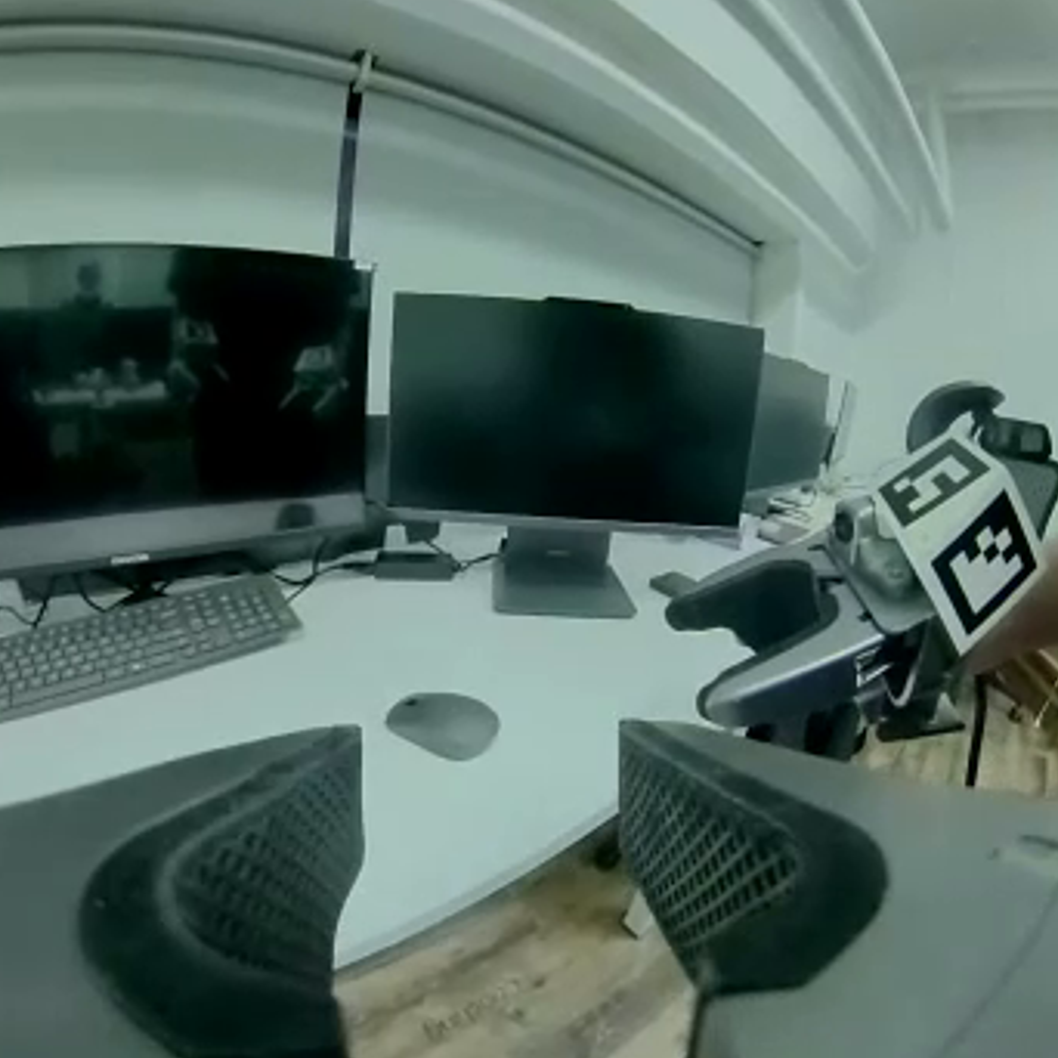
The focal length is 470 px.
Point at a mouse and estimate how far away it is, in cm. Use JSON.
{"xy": [447, 725], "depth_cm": 41.5}
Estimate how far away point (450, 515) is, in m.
0.678
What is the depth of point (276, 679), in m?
0.473
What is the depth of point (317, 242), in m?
0.876
